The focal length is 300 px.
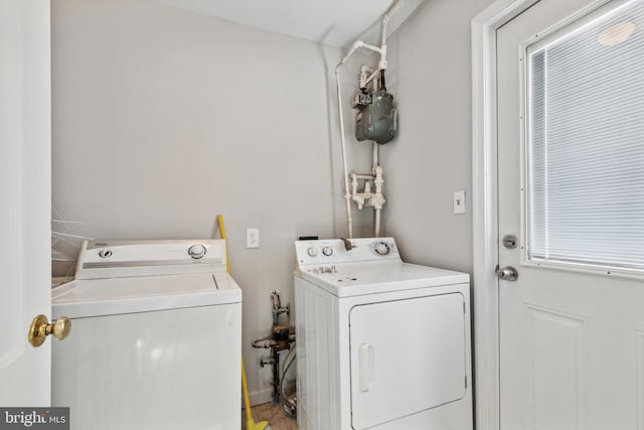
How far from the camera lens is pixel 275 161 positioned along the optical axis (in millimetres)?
2010

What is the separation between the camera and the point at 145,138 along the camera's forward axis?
68.0 inches

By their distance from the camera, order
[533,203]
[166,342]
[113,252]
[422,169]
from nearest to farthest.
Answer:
[166,342] → [533,203] → [113,252] → [422,169]

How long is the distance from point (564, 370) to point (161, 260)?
71.7 inches

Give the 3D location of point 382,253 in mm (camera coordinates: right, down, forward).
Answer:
(389, 245, 1934)

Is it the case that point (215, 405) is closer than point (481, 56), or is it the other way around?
point (215, 405)

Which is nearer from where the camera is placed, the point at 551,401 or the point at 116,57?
the point at 551,401

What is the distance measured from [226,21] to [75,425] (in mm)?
2127

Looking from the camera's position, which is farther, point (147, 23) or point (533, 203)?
point (147, 23)

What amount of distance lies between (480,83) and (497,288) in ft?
3.19

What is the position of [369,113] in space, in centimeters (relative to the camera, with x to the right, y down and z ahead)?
(31, -66, 196)

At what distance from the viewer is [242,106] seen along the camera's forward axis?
194cm

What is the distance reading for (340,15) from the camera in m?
1.89

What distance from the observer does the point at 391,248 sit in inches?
77.9

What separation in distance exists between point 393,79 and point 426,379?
1800 mm

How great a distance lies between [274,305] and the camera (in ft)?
6.39

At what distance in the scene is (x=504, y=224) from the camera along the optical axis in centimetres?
137

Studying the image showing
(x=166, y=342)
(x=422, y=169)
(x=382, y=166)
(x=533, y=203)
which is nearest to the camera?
(x=166, y=342)

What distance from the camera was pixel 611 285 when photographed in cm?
102

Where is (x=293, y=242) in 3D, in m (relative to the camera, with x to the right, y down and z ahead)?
(-0.19, 0.18, 2.03)

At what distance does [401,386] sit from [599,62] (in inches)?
56.6

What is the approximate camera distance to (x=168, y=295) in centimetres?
107

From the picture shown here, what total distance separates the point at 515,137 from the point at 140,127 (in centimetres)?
193
